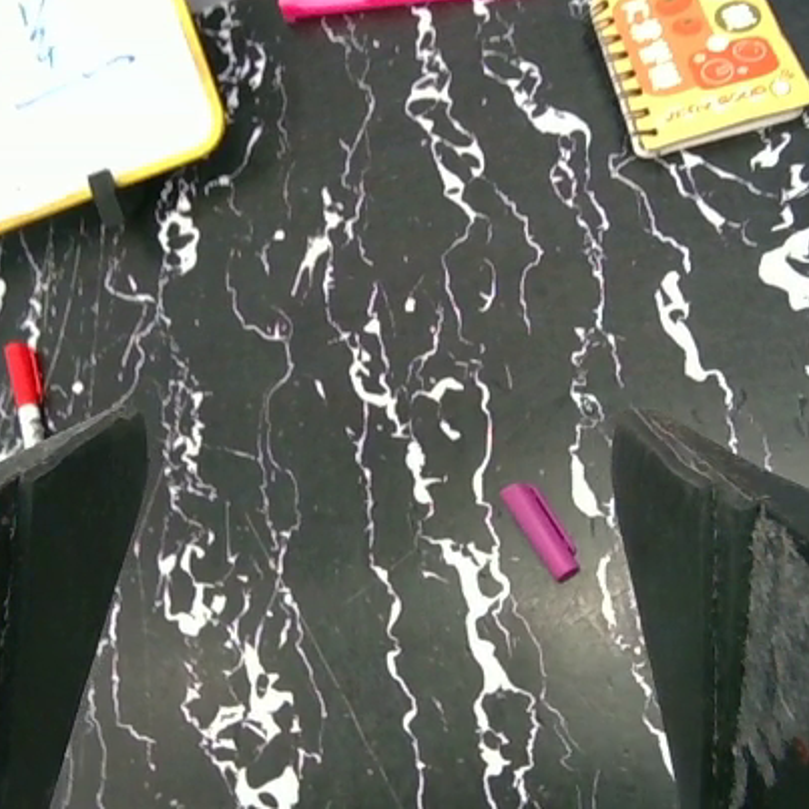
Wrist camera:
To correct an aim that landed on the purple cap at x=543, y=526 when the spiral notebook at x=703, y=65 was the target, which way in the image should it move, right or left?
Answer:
right
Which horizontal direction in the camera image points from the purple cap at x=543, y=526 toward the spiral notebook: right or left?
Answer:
right
